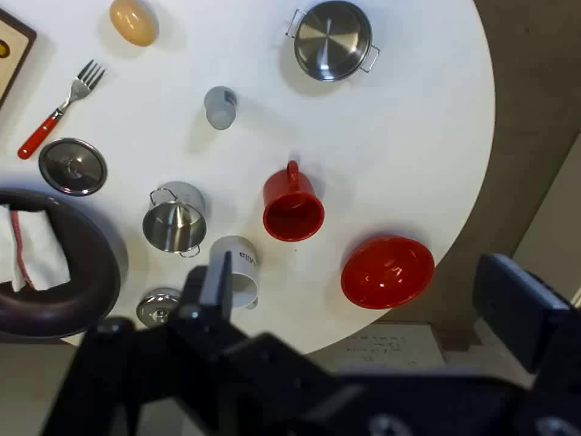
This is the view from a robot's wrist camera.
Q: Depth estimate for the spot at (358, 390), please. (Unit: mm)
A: about 83 mm
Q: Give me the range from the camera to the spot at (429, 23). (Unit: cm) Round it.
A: about 61 cm
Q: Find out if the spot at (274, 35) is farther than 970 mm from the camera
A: nope
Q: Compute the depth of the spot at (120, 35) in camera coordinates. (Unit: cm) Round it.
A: about 56 cm
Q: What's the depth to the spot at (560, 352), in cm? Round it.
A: about 10 cm
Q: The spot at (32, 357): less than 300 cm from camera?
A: yep
